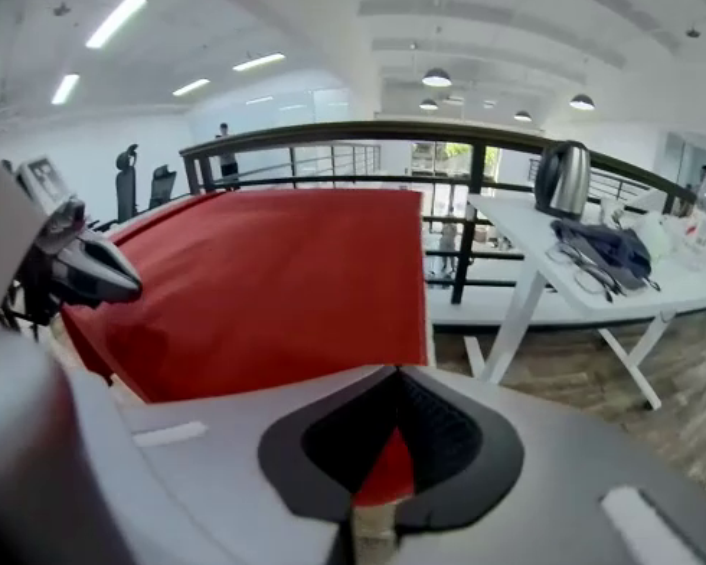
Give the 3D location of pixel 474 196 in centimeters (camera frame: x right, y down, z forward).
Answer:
(39.2, -28.0, 60.2)

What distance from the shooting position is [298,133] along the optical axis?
83.3cm

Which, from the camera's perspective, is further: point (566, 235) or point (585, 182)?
point (585, 182)

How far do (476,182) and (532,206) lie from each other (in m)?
0.332

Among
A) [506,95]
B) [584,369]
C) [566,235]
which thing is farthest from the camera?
[506,95]

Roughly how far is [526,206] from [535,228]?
23.0 cm

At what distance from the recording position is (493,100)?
4152 mm

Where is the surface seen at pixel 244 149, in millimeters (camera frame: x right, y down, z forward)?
(-566, -638, 945)

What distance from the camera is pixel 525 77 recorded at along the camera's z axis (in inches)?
114.69

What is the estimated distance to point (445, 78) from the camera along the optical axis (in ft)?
8.456

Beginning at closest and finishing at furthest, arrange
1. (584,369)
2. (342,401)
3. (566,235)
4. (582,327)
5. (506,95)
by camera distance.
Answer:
(342,401) < (566,235) < (584,369) < (582,327) < (506,95)

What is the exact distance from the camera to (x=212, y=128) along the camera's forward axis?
16.642ft

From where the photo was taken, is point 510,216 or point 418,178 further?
point 418,178

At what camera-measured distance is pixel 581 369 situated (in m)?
0.754

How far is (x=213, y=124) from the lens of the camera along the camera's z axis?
500.2 cm

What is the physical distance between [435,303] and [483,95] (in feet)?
22.665

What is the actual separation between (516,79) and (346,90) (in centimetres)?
447.3

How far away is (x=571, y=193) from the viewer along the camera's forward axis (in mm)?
373

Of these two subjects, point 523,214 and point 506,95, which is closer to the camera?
point 523,214

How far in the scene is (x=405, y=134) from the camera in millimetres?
741

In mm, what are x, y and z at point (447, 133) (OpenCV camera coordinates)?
(355, -593, 688)

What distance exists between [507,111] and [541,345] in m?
7.240

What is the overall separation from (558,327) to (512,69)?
20.415ft
